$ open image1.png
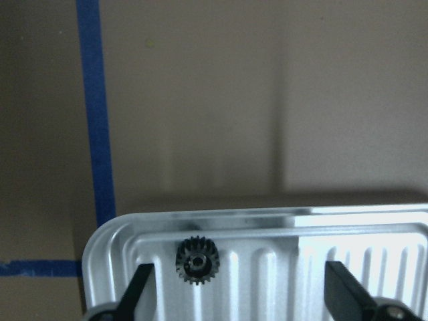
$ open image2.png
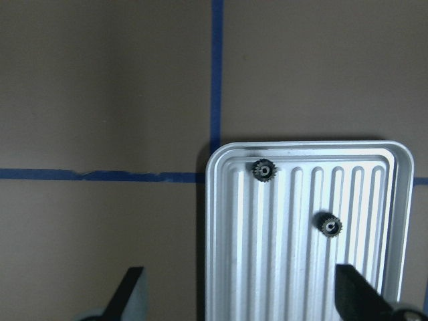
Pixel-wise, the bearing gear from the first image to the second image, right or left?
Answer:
right
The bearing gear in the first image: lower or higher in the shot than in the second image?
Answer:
lower
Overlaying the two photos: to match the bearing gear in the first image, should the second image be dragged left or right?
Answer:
left
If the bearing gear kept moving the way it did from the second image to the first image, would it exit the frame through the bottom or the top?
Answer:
the bottom
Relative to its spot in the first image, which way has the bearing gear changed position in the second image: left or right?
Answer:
right
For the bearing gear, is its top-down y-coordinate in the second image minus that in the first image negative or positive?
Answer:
negative
